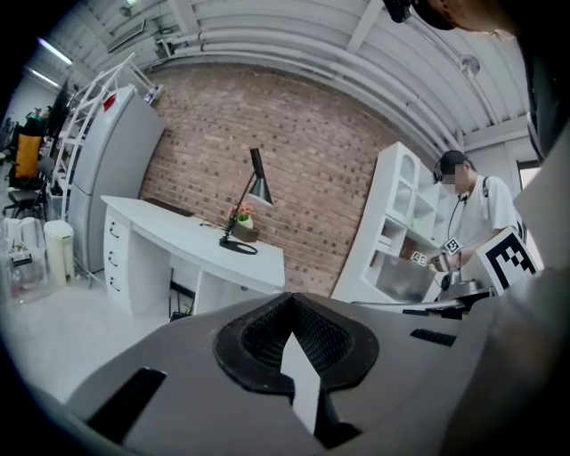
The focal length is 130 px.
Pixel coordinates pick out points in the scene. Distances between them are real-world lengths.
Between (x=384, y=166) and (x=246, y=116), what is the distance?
126.4 cm

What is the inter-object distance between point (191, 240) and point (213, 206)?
56.5cm

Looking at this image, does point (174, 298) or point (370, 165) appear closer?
point (174, 298)

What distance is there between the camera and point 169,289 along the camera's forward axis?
3.026 ft

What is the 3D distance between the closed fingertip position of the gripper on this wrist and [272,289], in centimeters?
42.0

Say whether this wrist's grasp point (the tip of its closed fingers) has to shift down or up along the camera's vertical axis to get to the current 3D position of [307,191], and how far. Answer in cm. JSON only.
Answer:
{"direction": "up", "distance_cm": 35.1}

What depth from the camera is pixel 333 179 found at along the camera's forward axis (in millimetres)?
1077

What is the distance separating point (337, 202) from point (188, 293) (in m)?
1.54

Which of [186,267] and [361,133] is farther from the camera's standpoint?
[361,133]

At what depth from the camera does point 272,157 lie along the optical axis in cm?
101.6

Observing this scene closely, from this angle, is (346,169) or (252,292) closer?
(252,292)

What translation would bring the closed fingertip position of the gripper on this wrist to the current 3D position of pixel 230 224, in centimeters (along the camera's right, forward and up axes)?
(-28.5, 50.5, 6.6)

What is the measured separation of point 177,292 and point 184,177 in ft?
3.36

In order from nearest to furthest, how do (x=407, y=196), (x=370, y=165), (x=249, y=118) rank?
(x=407, y=196) < (x=249, y=118) < (x=370, y=165)

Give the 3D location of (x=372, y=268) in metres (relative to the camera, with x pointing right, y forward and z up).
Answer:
(0.685, 0.962, -0.333)

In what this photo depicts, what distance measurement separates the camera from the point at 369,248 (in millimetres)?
873

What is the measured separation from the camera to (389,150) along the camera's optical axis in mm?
891

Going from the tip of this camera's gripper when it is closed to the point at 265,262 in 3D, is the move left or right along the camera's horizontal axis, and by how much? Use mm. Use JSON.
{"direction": "left", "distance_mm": 116}

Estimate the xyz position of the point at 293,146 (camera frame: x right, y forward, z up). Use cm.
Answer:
(4.5, 102.3, 67.7)

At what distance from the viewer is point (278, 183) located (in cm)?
103.8

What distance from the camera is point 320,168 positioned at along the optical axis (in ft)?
3.47

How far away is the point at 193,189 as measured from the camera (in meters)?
0.97

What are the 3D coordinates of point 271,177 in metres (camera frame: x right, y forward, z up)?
(-0.134, 1.030, 0.398)

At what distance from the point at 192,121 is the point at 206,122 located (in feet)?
0.51

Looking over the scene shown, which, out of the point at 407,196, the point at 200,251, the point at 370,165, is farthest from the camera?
the point at 370,165

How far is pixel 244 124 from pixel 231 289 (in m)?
1.37

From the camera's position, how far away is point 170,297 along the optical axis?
82.8 centimetres
